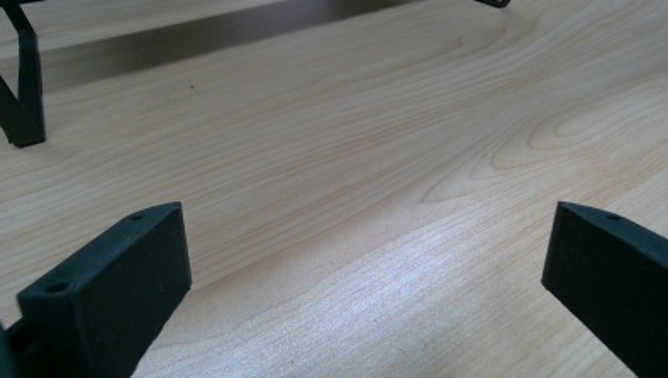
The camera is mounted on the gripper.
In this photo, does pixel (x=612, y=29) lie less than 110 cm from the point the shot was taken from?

Yes

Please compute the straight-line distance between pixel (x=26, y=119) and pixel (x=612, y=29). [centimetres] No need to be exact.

Straight line: 63 cm.

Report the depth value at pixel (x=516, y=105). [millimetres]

331 mm.

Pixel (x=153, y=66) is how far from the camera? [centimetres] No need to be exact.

Around 40 cm.

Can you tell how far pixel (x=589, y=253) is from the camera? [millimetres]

It's roughly 81 mm from the lens.

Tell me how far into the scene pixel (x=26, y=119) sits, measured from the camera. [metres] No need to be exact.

Pixel (x=26, y=119) sits about 0.28 m away.

